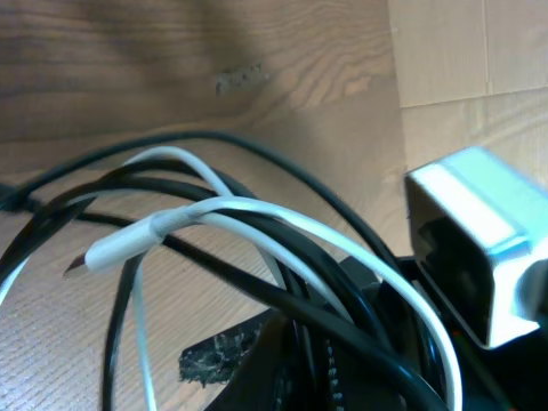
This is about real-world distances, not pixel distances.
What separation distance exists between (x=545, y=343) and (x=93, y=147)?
0.772 ft

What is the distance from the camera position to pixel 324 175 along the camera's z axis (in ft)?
1.544

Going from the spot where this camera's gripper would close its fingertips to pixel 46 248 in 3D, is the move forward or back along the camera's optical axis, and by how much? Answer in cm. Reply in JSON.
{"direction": "forward", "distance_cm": 11.2}

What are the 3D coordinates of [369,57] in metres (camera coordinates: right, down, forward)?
(0.159, -0.246, 0.604)

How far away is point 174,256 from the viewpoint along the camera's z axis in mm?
276

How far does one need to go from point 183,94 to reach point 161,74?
0.021 m

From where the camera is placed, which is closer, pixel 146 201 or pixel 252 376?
pixel 252 376

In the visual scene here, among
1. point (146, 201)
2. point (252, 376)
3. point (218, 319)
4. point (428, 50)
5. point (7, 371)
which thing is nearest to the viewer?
point (252, 376)

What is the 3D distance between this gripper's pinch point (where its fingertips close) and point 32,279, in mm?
170

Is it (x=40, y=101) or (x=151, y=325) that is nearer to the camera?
(x=40, y=101)

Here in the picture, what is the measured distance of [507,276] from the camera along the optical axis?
0.075 m

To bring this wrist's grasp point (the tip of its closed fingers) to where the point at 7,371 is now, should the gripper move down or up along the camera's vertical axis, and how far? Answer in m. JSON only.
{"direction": "down", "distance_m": 0.047}

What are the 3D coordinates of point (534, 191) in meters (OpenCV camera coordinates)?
(0.063, -0.003, 0.083)

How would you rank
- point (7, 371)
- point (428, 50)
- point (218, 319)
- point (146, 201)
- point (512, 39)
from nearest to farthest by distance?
point (7, 371), point (146, 201), point (218, 319), point (512, 39), point (428, 50)

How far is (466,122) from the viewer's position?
2.304 ft

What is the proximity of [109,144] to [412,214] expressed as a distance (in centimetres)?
19.6

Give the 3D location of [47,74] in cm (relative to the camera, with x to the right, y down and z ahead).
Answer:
(-12.0, -7.0, 20.8)

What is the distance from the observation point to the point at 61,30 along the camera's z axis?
214 millimetres

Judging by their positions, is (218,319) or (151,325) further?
(218,319)

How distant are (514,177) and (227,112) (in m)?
0.265

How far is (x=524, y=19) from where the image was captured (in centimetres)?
59.9

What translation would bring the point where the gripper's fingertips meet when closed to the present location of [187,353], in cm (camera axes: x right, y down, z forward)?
(-3.9, 1.9, 4.1)

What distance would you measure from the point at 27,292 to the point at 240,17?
0.890ft

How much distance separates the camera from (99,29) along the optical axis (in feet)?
0.759

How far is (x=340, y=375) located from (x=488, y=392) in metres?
0.078

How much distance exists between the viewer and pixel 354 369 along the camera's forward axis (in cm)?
6.5

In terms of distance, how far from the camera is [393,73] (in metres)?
0.721
